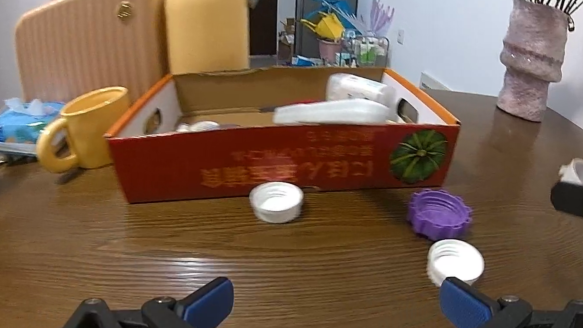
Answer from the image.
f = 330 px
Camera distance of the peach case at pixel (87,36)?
The camera is 34.6 cm from the peach case at pixel (87,36).

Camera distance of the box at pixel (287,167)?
The camera is 27.8 cm from the box at pixel (287,167).

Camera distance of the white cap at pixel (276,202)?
The camera is 26.7 cm from the white cap at pixel (276,202).

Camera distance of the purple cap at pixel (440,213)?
The camera is 26.2 cm from the purple cap at pixel (440,213).

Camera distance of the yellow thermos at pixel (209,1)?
The camera is 38.6 cm from the yellow thermos at pixel (209,1).

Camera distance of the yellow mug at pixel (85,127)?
The camera is 28.6 cm from the yellow mug at pixel (85,127).

